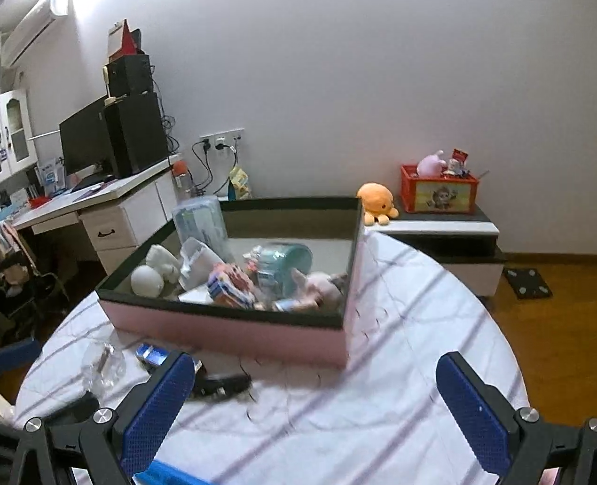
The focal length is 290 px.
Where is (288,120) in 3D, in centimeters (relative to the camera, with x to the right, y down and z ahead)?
(-5.0, -57.9, 128.1)

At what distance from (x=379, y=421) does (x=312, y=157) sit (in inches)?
51.19

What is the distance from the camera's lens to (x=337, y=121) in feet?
4.106

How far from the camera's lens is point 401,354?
0.721ft

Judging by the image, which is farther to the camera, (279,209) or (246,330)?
(279,209)

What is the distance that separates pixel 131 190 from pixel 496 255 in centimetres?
157.5

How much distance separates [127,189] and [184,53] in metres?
0.760

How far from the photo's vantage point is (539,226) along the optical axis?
126.0 cm

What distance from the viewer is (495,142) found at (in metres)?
1.132

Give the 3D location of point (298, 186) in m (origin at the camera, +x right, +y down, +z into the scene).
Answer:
(-0.003, -0.282, 1.436)

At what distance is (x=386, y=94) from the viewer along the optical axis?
114.9 centimetres

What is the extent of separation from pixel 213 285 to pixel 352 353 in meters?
0.144

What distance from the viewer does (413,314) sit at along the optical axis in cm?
25.9

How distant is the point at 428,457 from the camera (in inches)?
5.37

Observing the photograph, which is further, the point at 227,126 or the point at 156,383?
the point at 227,126

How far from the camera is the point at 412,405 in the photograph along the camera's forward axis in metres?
0.176

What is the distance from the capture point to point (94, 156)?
1.296m

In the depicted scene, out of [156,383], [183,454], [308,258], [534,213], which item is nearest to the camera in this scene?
[156,383]

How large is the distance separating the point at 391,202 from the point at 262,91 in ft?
2.567

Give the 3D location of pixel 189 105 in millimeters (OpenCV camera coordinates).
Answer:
(-562, -714, 1299)

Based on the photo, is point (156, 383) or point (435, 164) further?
point (435, 164)

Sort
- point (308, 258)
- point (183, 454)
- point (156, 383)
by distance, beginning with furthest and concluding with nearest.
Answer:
point (308, 258), point (183, 454), point (156, 383)

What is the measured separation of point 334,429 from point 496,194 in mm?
1530
